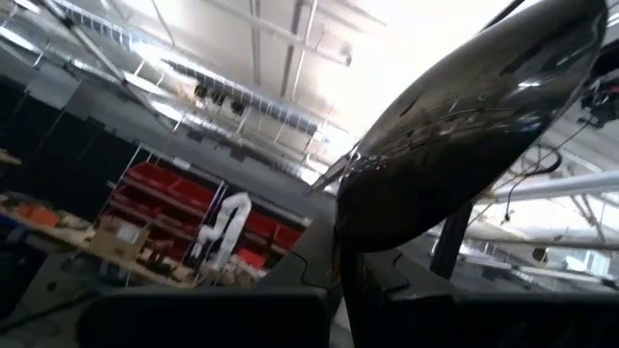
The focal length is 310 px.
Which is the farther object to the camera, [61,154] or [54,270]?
[61,154]

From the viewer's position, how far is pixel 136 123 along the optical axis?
4.654 meters

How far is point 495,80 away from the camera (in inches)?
2.74

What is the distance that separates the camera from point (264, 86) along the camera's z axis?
12.578ft

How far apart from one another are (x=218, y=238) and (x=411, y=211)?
2634 mm

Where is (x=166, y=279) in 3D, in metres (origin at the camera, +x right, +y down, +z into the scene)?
(-1.118, 0.797, 2.405)

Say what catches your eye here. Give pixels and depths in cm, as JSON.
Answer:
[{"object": "shiny spoon bowl", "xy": [464, 115], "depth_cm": 7.0}]

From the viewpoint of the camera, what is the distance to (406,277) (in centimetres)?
6.3

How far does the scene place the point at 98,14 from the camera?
3449 mm

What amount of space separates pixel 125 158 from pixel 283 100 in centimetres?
237.9

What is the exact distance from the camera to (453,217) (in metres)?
0.676

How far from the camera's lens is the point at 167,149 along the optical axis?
465.9 cm

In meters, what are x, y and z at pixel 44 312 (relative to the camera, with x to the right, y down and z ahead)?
(-2.301, 1.170, 2.667)

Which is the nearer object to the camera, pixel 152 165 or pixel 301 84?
pixel 301 84

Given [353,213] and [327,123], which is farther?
[327,123]

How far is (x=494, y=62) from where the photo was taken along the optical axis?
0.072 meters

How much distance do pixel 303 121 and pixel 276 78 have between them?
0.614m

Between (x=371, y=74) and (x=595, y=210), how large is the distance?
106.16 inches
